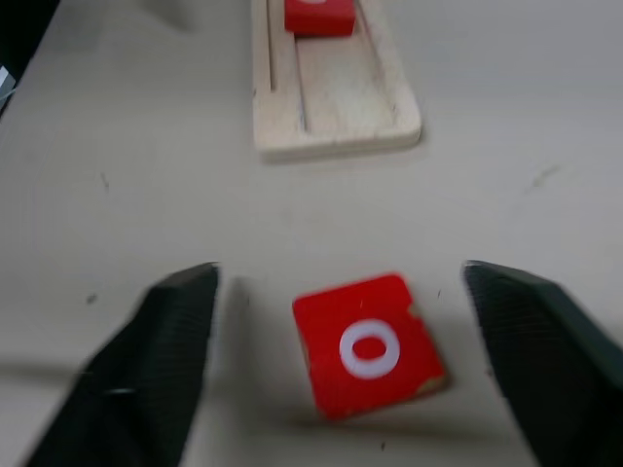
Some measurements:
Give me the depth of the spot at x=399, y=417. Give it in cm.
I'd say 9.0 centimeters.
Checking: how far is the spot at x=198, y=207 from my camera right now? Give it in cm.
It's 12.7 centimeters away.
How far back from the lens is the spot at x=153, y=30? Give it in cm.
It's about 18.7 centimeters away.
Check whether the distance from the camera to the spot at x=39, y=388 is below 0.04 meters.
no
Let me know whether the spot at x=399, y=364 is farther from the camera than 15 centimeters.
no
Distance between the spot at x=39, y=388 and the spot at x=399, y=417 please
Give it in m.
0.091 meters or so.
